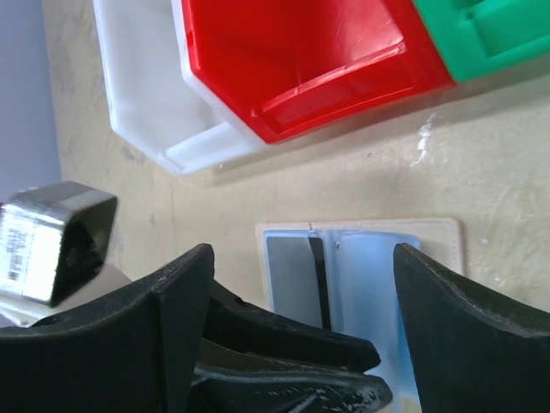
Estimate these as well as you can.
Compute the distance along the gripper's forward axis from the finger tips to the card holder at (374, 275). Round it. Don't use digits.
=> three centimetres
Compared with the jaws, is the card holder at (374, 275) on the left or the right?
=> right
How far from the camera would you say the red bin at (296, 60) is? Round it. Don't use digits.
=> twenty-four centimetres
